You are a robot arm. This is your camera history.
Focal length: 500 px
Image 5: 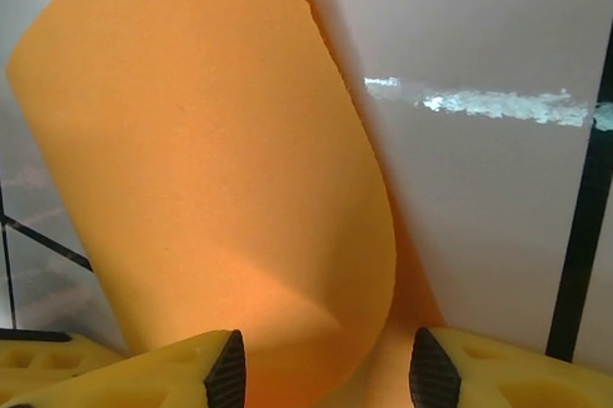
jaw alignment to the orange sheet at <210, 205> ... left: 1.1 inches; up: 0.5 inches
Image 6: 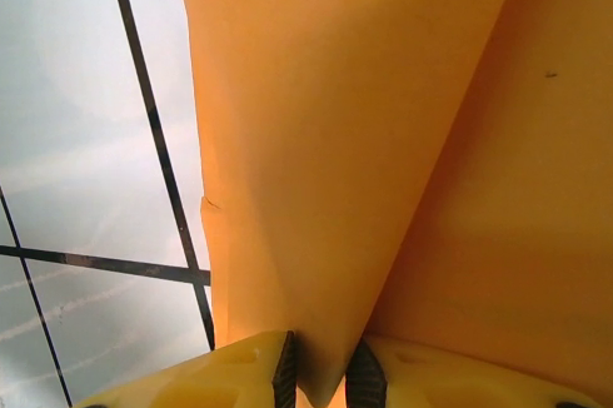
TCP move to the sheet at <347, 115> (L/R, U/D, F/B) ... right: 0.1 inches; up: 1.9 inches; back: 0.0 inches
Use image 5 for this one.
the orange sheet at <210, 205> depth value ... 4.6 inches
